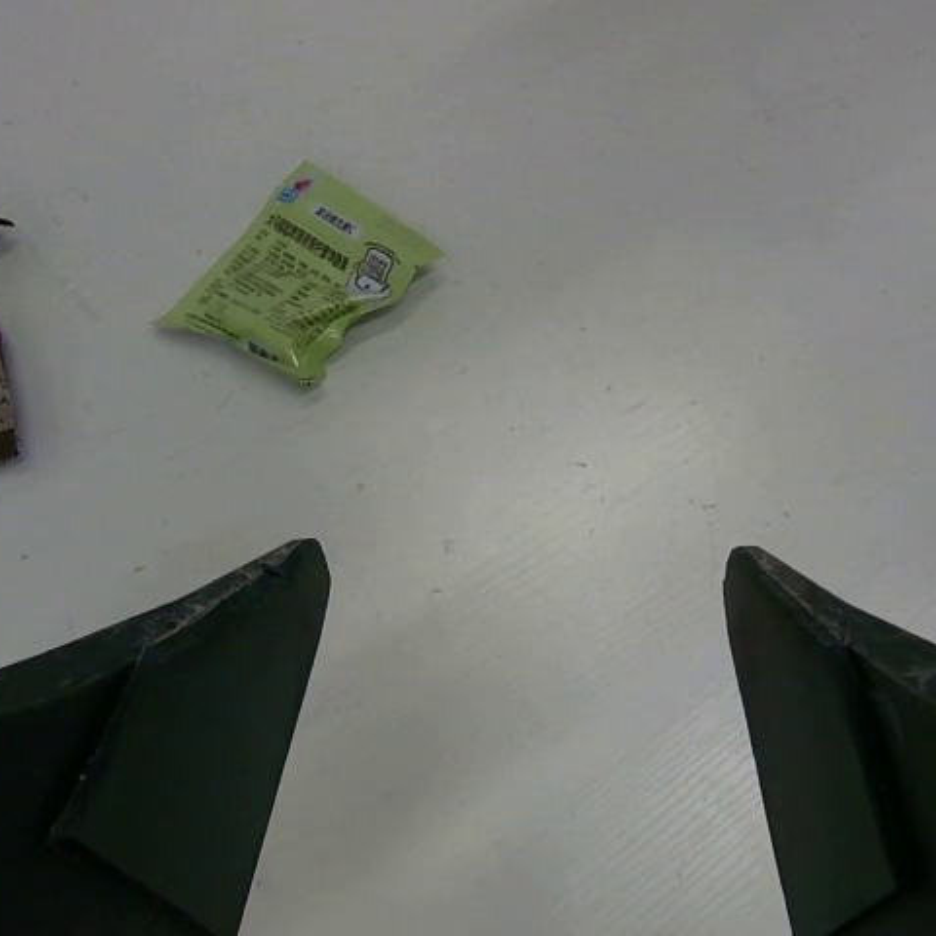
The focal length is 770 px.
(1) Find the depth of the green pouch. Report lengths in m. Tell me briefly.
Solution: About 0.345 m from the camera.
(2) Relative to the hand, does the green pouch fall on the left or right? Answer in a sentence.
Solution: I'd say left.
